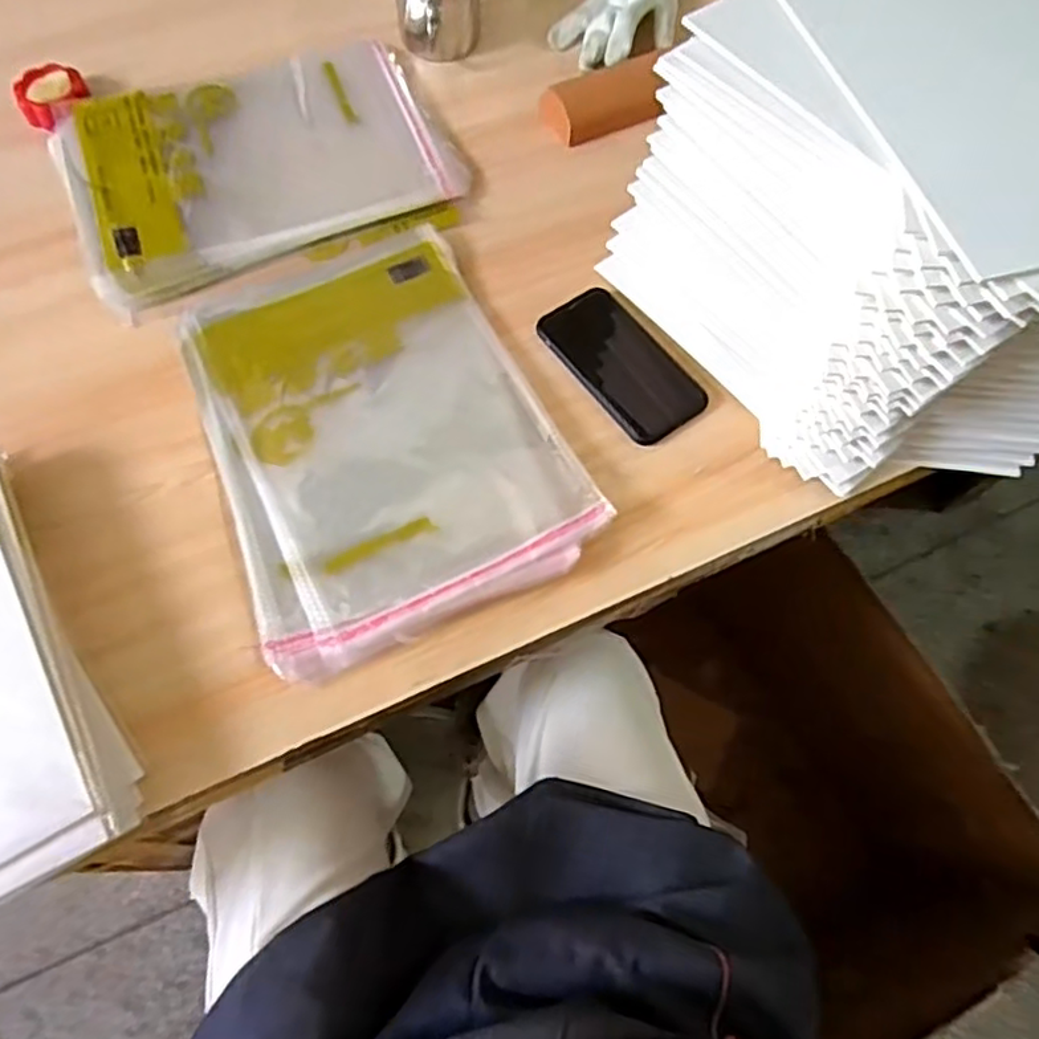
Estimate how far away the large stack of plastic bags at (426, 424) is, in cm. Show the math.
Opposite edges: (303, 278), (452, 616)
Actual span: about 29.7 cm
Span in the image = sqrt((452 - 303)^2 + (616 - 278)^2) = 369 px
Focal length: about 760 px
Distance from the camera = focal length * actual span / span in the image = 760 * 29.7 / 369 = 61.2 cm
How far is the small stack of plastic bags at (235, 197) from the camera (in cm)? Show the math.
Opposite edges: (76, 230), (424, 101)
Actual span: about 34.8 cm
Span in the image = sqrt((424 - 76)^2 + (230 - 101)^2) = 371 px
Distance from the camera = focal length * actual span / span in the image = 760 * 34.8 / 371 = 71.3 cm
